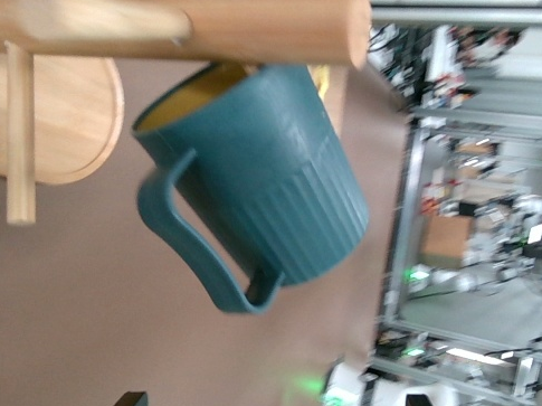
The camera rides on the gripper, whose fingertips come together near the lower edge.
Quick one: lateral offset from the jaws to the pole at (226,27)? Tell me briefly.
Answer: Best guess: 0.6 inches to the left.
How far off is the pole at (226,27) from whoever took this picture? Tell me briefly.
Answer: About 5.6 inches.
Aligning with the cup at (269,178). Lateral correction? Vertical correction? Answer in a sentence.
Answer: The offset is 0.1 inches to the left and 3.3 inches up.
What vertical jog, in the gripper's frame, puts the fingertips in line with the pole at (226,27)? Tell me briefly.
Answer: 5.2 inches up.
